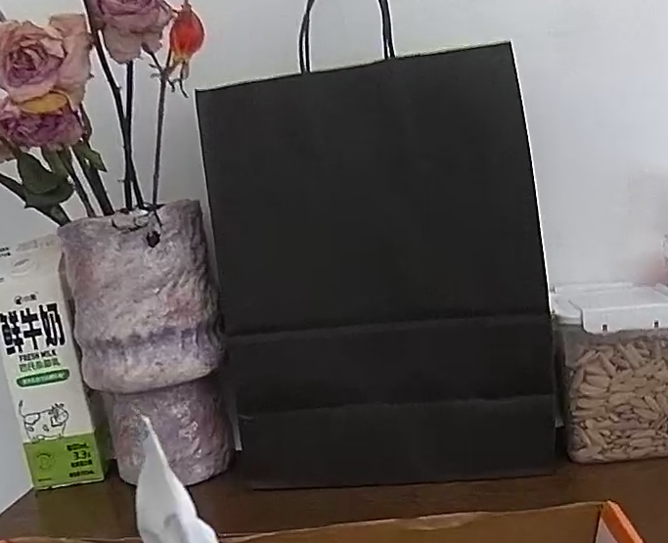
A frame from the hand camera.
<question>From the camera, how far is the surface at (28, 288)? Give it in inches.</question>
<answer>Approximately 24.2 in</answer>
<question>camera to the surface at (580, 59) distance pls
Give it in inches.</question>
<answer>Approximately 24.1 in</answer>
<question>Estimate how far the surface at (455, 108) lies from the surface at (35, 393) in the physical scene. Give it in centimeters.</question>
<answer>Approximately 44.0 cm</answer>
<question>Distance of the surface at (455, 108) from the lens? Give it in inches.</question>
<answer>Approximately 20.8 in</answer>
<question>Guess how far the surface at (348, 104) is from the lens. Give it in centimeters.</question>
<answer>Approximately 55.3 cm</answer>
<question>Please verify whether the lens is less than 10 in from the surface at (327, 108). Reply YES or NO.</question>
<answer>NO</answer>
